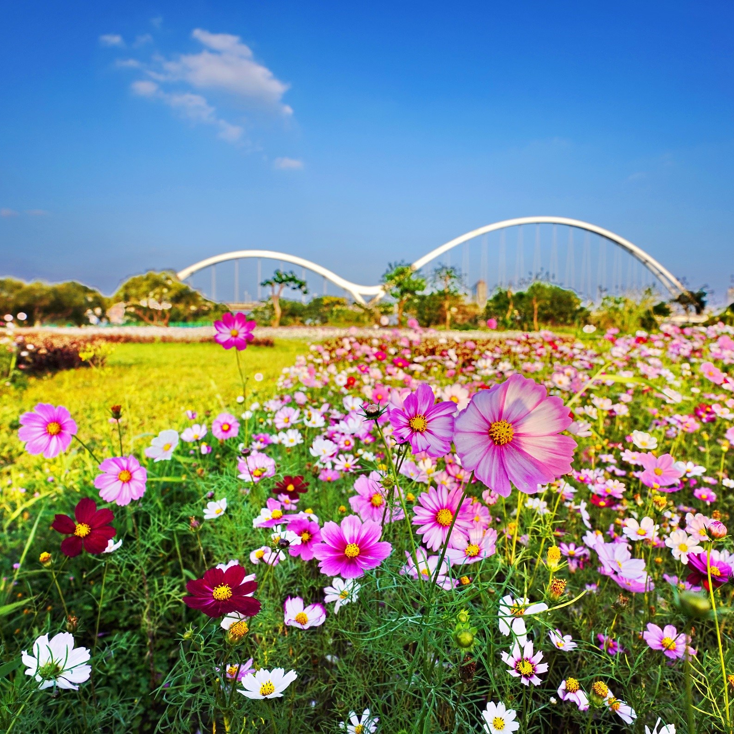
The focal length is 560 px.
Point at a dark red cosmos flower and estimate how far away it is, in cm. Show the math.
Pixel: (223, 592)
Opposite edges: (185, 587), (261, 603)
Size in pixels = sqrt((261 - 185)^2 + (603 - 587)^2) = 78 px
True size ≈ 6.5 cm
Depth = focal length * true size / size in pixels = 560 * 6.5 / 78 = 46.7 cm
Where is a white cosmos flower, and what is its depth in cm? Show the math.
Pixel: (57, 661)
Opposite edges: (21, 655), (89, 668)
Size in pixels = sqrt((89 - 21)^2 + (668 - 655)^2) = 69 px
True size ≈ 6.2 cm
Depth = focal length * true size / size in pixels = 560 * 6.2 / 69 = 50.3 cm
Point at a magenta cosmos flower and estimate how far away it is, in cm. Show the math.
Pixel: (515, 436)
Opposite edges: (456, 425), (574, 447)
Size in pixels = sqrt((574 - 456)^2 + (447 - 425)^2) = 120 px
True size ≈ 9.0 cm
Depth = focal length * true size / size in pixels = 560 * 9.0 / 120 = 42.0 cm
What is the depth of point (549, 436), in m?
0.421
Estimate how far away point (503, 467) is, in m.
0.420
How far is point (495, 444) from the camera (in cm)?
42.4
